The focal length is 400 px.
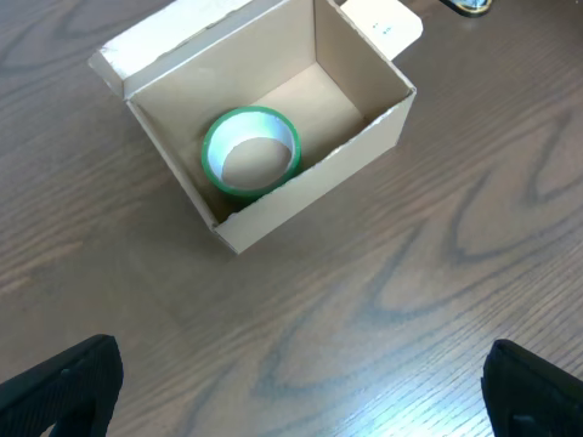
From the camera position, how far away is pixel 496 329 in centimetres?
34.5

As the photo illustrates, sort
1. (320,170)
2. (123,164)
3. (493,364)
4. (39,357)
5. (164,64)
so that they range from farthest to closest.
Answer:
(123,164) → (39,357) → (164,64) → (320,170) → (493,364)

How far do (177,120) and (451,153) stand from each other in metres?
0.27

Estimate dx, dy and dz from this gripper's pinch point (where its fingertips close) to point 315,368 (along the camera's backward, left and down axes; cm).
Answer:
(-25.3, -2.0, 9.9)

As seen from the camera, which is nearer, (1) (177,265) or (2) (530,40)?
(1) (177,265)

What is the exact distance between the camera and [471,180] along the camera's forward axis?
38.4 cm

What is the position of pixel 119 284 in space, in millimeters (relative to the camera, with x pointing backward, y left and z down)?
(-381, 165, 64)

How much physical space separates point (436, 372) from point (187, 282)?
24.0 centimetres

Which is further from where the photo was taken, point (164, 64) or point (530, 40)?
point (530, 40)

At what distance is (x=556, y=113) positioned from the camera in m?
0.40

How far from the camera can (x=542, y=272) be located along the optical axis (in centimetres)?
35.5

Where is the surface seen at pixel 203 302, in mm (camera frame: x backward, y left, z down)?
(-371, 82, 79)

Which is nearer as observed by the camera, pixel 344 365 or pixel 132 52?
pixel 344 365

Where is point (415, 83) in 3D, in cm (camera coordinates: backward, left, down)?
(-41.8, -13.3, -14.5)

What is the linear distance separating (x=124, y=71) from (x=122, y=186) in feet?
0.42

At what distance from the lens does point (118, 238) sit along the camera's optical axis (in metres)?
0.39

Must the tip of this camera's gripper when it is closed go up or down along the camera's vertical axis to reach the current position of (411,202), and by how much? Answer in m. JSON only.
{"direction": "up", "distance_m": 0.050}

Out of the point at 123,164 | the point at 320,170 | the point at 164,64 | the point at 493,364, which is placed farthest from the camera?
the point at 123,164

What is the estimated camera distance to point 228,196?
394 mm

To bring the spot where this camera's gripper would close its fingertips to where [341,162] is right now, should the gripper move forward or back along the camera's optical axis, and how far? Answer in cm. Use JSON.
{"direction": "forward", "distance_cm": 23.7}

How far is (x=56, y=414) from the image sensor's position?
7.4cm

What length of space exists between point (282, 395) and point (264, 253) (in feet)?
0.42

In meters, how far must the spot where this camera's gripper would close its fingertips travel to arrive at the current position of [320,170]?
0.23

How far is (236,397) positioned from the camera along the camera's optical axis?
0.35 m

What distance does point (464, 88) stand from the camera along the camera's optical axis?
0.41 m

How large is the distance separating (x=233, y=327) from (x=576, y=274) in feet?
1.04

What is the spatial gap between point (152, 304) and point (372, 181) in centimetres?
24.2
